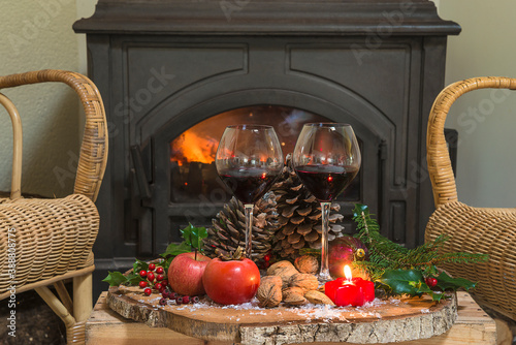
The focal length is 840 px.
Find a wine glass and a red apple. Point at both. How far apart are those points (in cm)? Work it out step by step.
Wine glass: pixel (325, 170), depth ≈ 117.3 cm
Red apple: pixel (188, 274), depth ≈ 114.6 cm
Gap across the image ≈ 23.5 cm
Depth gap = 117.3 − 114.6 = 2.7 cm
Total distance = √(gap across the image² + depth gap²) = √(23.5² + 2.7²) = 23.7 cm
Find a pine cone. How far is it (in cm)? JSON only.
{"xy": [299, 216], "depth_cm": 129.6}
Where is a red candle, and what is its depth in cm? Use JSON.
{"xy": [350, 290], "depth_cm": 109.7}
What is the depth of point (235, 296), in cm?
110.5
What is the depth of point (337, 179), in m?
1.181
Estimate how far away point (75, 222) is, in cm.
151.3
